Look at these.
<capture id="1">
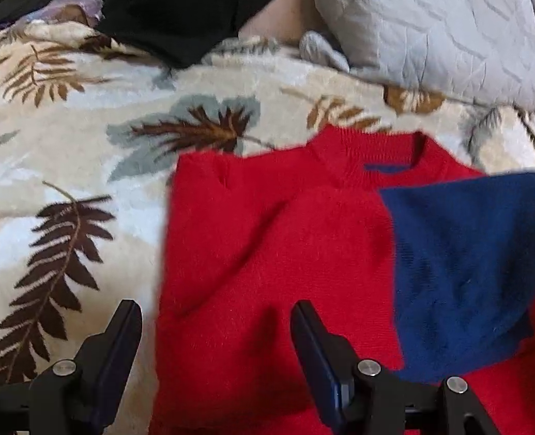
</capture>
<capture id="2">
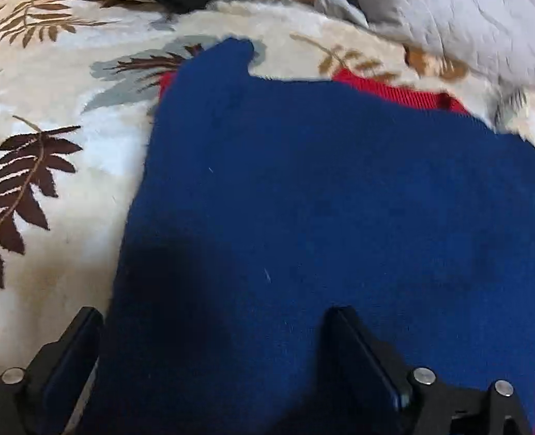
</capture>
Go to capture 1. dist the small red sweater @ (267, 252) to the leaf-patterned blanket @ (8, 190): 21.9 centimetres
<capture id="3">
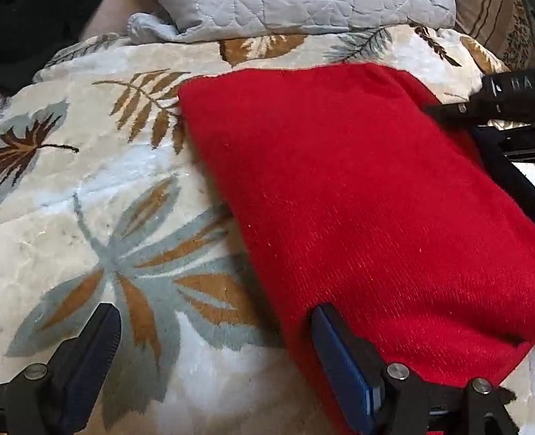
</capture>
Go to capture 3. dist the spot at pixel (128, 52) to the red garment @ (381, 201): 32.2 centimetres
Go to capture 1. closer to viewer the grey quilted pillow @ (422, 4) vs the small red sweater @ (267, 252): The small red sweater
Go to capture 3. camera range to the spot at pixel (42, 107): 25.1 centimetres
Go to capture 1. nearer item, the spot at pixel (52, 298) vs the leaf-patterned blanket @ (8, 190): The spot at pixel (52, 298)
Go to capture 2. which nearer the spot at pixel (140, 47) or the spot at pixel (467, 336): The spot at pixel (467, 336)
